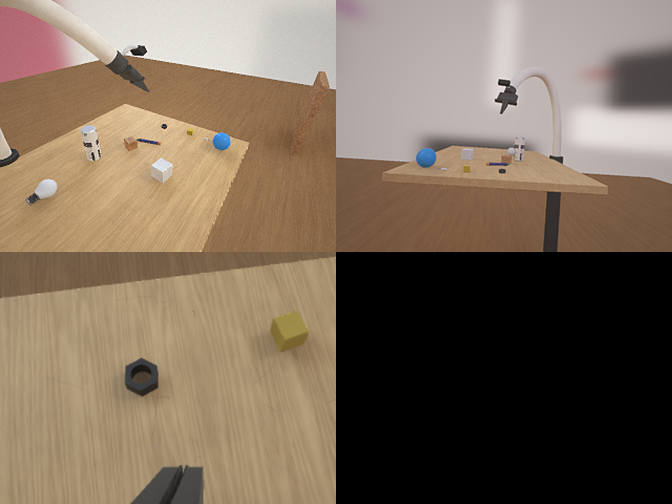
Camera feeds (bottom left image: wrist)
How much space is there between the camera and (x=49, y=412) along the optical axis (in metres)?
0.404

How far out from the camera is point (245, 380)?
40.6 centimetres

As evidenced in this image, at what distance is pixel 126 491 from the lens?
14.73 inches

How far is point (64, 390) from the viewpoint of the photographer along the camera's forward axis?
41.2 centimetres

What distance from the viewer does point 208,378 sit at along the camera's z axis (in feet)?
1.341

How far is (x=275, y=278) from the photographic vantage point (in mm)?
449

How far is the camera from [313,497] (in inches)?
14.24

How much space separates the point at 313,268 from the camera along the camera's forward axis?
452mm
